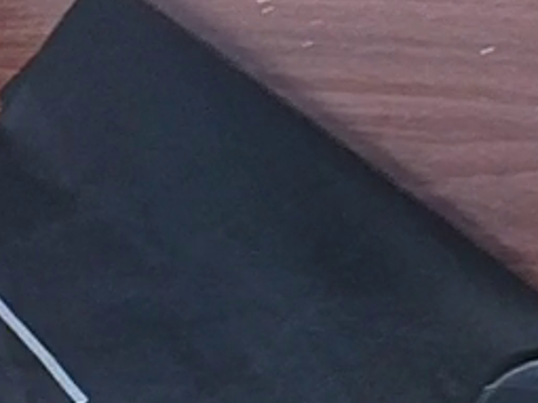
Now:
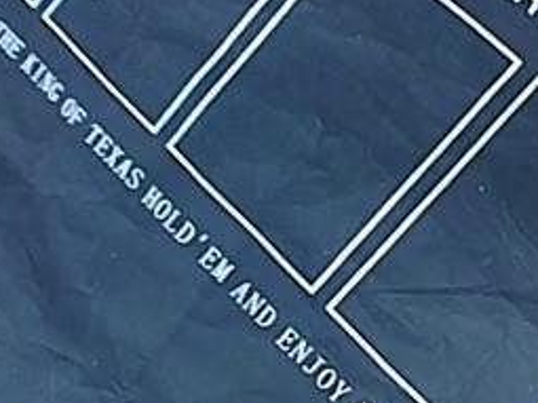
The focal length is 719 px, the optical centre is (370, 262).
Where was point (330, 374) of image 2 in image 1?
out of view
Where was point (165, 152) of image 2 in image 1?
out of view
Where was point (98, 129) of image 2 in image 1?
out of view
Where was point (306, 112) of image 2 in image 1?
out of view
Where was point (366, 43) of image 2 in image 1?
out of view
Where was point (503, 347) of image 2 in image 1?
out of view
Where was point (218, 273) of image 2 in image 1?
out of view
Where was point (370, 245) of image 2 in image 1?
out of view
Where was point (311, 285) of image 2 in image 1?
out of view
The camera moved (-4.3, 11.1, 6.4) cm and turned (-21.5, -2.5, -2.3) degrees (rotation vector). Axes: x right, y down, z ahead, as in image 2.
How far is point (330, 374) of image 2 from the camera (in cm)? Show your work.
Same point in image 1: out of view, so can't triangulate
Depth by eye ~ 22.3 cm
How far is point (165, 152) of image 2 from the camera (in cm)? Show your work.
Same point in image 1: out of view, so can't triangulate
Depth by eye ~ 23.2 cm
